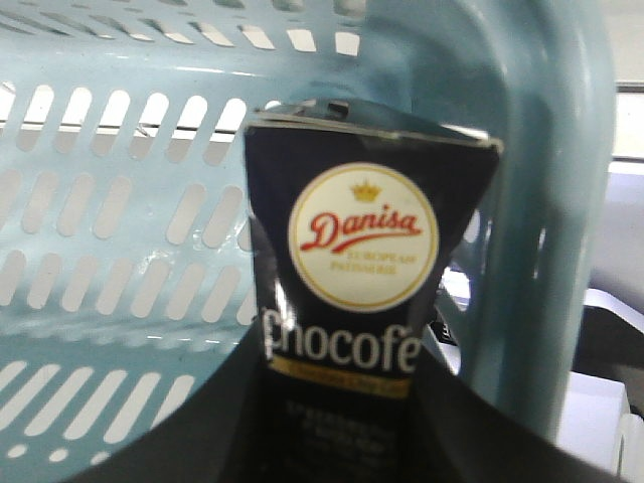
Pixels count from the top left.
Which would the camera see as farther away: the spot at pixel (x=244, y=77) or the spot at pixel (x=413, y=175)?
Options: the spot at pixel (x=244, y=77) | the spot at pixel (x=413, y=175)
the spot at pixel (x=244, y=77)
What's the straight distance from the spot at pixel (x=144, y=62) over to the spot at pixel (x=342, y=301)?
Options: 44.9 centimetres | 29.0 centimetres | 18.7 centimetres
18.7 centimetres
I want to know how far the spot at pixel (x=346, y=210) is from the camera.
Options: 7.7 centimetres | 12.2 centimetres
7.7 centimetres
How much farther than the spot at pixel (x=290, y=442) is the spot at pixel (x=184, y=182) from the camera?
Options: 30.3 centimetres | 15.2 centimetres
15.2 centimetres
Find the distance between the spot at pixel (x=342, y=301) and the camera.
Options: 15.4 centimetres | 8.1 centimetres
8.1 centimetres
